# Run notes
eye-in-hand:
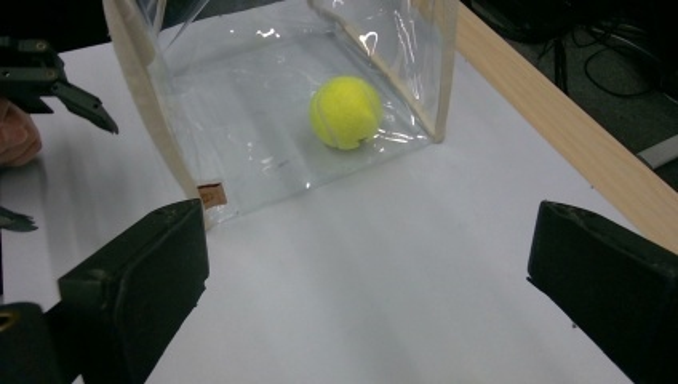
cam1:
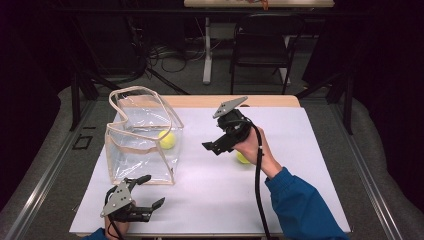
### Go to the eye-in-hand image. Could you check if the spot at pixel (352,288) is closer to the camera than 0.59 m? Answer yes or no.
yes

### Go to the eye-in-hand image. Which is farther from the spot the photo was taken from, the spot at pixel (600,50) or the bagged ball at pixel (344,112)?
The spot at pixel (600,50), I'd say.

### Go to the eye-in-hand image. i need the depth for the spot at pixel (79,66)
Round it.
Estimated at 0.39 m.

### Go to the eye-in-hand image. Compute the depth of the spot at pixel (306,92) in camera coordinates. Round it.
It's 0.38 m away.

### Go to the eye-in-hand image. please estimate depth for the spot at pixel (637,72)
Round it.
It's about 1.38 m away.

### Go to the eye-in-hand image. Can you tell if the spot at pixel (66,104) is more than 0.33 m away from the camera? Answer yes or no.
no

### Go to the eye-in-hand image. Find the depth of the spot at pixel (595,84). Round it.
About 1.34 m.

